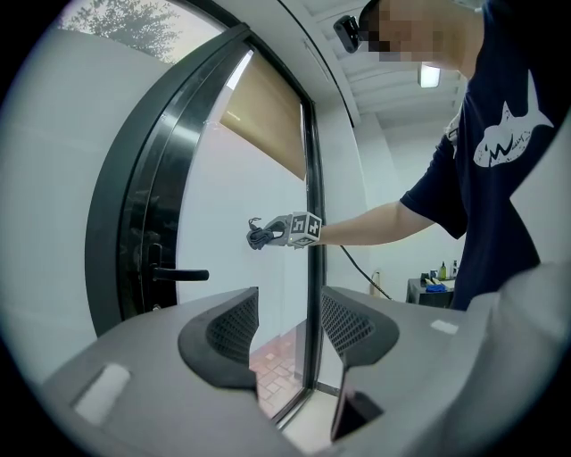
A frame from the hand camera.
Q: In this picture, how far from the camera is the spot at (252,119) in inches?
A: 18.6 inches, roughly.
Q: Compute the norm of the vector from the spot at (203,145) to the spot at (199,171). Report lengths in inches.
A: Roughly 3.5 inches.
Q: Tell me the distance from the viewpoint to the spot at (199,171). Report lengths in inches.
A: Roughly 12.7 inches from the viewpoint.
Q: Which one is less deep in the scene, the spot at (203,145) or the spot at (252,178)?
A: Should be the spot at (203,145).
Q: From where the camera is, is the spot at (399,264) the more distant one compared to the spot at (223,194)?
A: Yes
